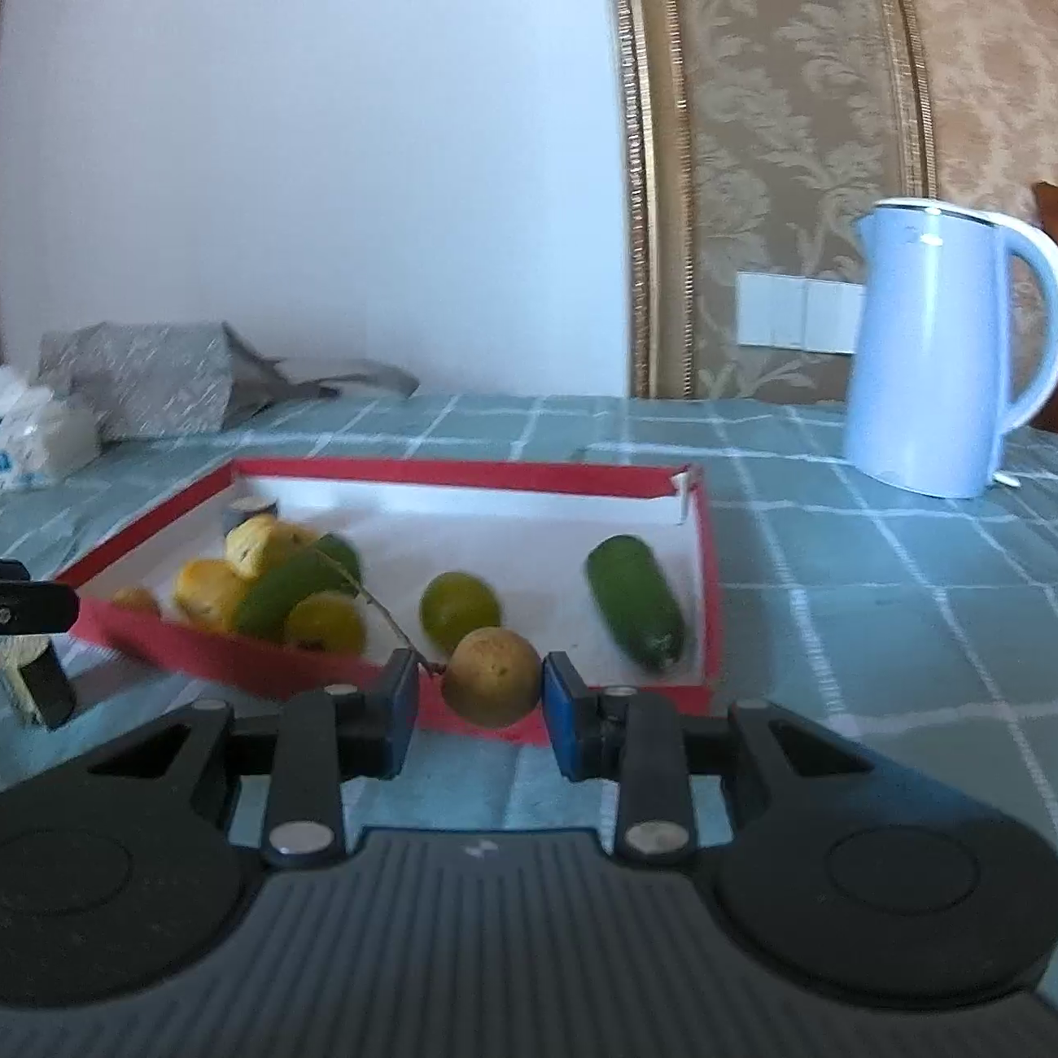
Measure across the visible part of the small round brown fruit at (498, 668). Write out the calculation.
Physical size ≈ 2.3 cm
Opposite edges: (472, 723), (516, 634)
Size in the image = sqrt((516 - 472)^2 + (723 - 634)^2) = 99 px
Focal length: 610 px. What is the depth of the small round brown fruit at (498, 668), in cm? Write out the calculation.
Distance from the camera = focal length * physical size / size in the image = 610 * 2.3 / 99 = 14.2 cm
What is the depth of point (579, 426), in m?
0.546
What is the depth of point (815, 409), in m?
0.583
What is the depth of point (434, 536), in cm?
35.2
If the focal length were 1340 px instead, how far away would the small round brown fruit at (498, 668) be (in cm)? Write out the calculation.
Distance from the camera = focal length * physical size / size in the image = 1340 * 2.3 / 99 = 31.1 cm
